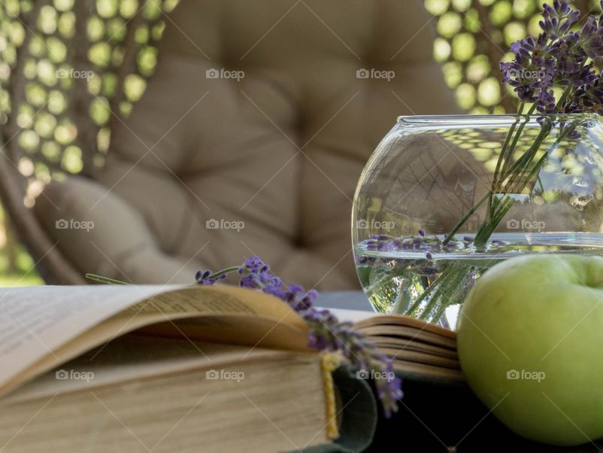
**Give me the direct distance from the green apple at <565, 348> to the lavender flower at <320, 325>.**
9.5 cm.

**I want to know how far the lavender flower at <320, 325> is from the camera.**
41.8 cm.

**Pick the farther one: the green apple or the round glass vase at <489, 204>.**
The round glass vase.

